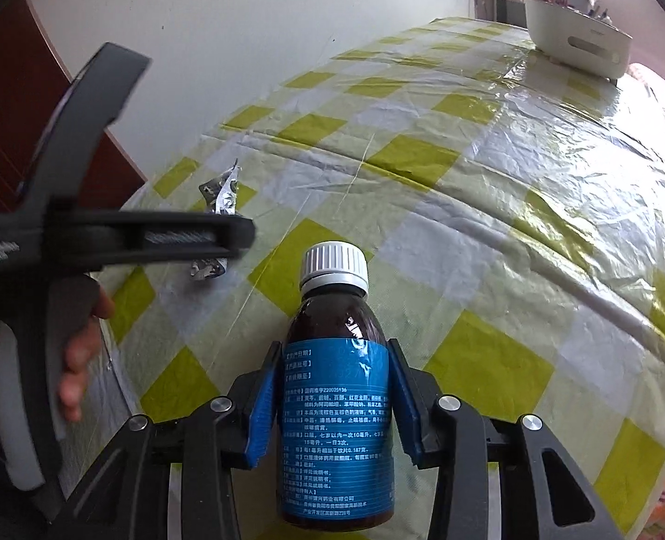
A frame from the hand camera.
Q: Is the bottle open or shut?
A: The bottle is shut with its cap on.
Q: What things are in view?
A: In view are a capped bottle, a crumpled silvery packet, a white container, a checked table covering, part of a hand and a black gripper.
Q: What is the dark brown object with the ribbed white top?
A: It is a bottle, which looks like a medicine bottle.
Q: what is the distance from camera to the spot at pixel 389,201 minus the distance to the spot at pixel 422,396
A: 95 millimeters, approximately.
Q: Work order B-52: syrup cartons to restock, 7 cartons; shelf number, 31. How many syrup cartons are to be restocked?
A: The work order calls for 7 cartons to be restocked.
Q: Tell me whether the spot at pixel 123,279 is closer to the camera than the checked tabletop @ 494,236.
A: nope
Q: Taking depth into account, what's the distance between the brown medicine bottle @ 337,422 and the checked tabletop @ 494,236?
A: I get 128 millimeters.
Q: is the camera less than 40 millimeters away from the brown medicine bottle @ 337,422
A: nope
